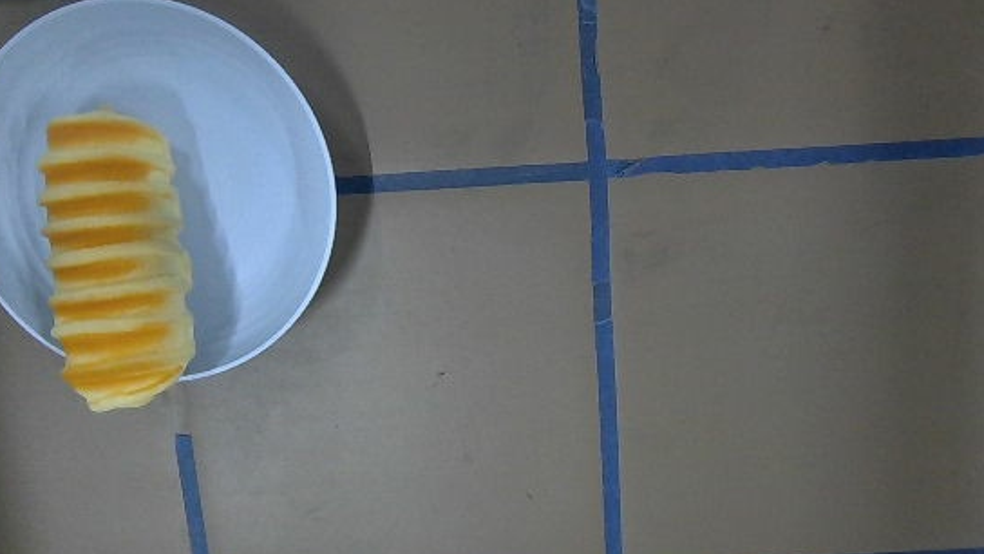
What would the bread measure tip to tip?
1) 25.3 centimeters
2) 15.0 centimeters
2) 15.0 centimeters
